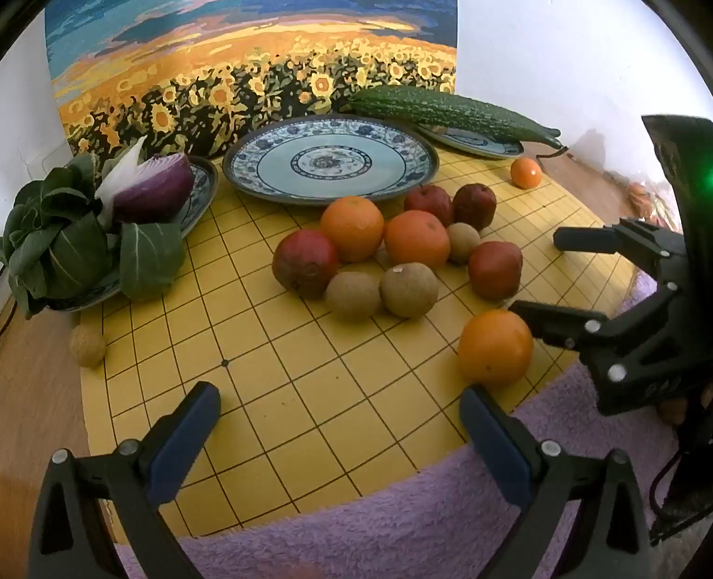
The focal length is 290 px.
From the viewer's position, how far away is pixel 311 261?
0.124 metres

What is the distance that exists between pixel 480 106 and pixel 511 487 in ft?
1.146

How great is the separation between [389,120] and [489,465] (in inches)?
11.88

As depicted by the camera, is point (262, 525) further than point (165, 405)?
No

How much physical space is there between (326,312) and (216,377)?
2.38 inches

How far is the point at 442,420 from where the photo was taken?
0.107 metres

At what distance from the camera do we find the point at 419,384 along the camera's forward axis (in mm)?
117

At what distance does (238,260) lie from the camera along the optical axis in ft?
0.514

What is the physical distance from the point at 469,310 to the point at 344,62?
29.4cm

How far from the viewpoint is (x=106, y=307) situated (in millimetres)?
129

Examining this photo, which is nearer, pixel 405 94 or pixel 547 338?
pixel 547 338

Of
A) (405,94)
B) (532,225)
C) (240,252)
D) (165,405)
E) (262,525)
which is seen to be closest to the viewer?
(262,525)

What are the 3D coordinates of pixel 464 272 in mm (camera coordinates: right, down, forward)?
(63, -10, 159)

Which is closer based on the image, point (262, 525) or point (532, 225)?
point (262, 525)

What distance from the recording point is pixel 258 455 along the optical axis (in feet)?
0.307

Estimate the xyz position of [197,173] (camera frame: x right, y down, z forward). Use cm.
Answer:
(-12.9, -9.8, 19.8)

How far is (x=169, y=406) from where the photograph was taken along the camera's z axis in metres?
0.101

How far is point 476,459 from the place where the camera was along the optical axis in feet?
0.299

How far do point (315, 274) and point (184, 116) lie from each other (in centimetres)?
23.4

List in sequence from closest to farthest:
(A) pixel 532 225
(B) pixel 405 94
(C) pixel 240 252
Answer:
(C) pixel 240 252
(A) pixel 532 225
(B) pixel 405 94

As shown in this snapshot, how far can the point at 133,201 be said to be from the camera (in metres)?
0.121

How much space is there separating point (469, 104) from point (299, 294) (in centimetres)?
29.0

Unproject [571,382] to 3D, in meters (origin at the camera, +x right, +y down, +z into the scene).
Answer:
(0.112, 0.046, 0.112)
